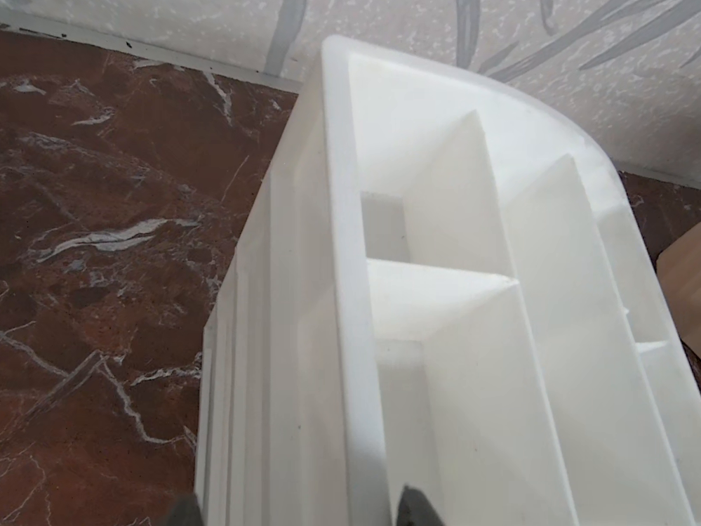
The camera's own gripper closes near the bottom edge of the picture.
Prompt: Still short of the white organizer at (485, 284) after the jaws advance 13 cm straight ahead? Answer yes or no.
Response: No.

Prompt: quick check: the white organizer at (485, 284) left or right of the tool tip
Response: right

